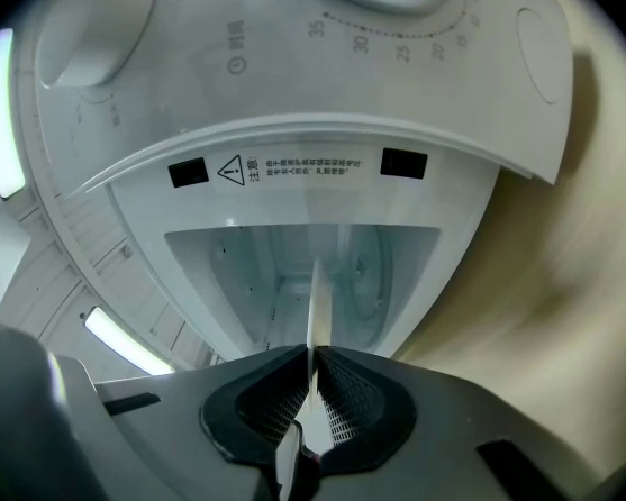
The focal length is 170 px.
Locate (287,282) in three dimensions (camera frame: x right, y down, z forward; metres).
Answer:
(-0.067, 0.083, 0.430)

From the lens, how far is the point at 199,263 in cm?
13.2

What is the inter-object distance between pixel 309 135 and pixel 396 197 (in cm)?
5.4

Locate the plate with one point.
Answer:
(314,293)

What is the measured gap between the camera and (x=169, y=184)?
0.07 meters

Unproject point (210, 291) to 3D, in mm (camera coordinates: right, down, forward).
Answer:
(-98, 39, 145)

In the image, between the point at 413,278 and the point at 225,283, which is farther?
the point at 225,283

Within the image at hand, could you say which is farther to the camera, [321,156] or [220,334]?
[220,334]

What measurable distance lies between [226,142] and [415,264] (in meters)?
0.15

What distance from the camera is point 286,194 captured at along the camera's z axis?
0.275 ft

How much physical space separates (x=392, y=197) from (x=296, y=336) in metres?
0.32

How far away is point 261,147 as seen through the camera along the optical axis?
69 mm

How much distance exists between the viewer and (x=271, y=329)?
32.0 cm

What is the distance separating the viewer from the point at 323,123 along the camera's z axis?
6.4 cm

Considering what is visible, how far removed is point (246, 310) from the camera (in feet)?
0.80

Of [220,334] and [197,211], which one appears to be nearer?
[197,211]

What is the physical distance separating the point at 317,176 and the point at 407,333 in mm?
197

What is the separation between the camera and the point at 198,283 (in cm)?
12.7
